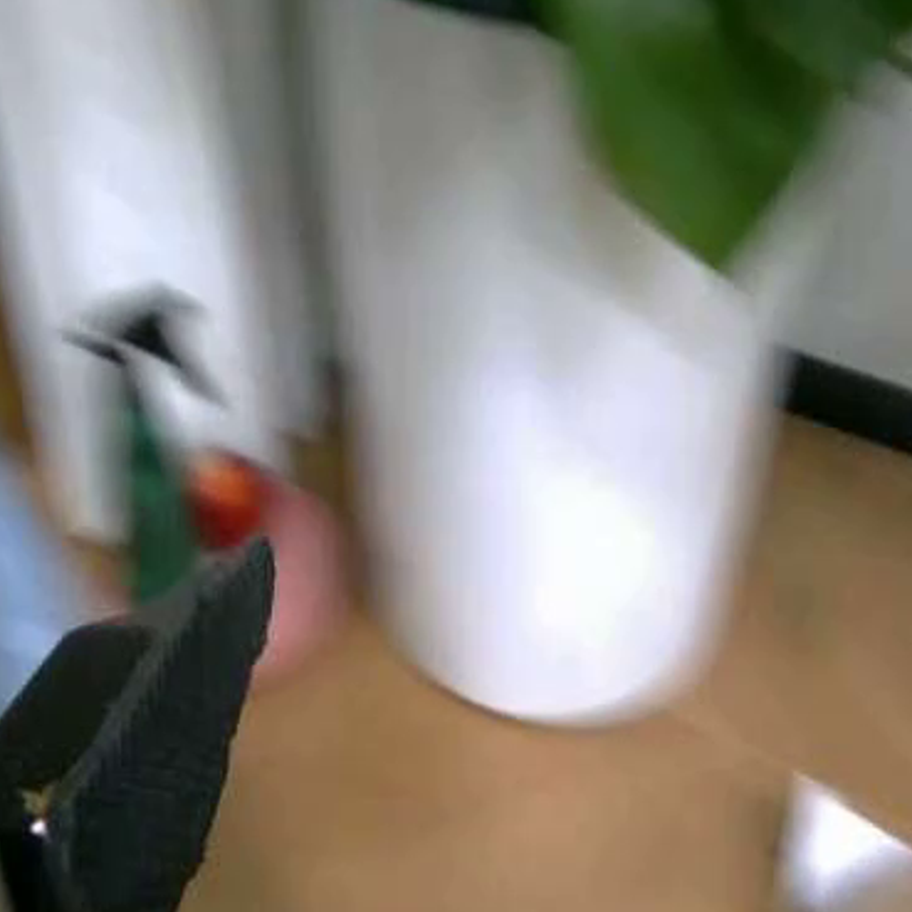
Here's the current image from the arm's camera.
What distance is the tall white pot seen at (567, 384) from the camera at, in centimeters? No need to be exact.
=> It's about 51cm away.
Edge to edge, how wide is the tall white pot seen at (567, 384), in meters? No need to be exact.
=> I'd say 0.30m.
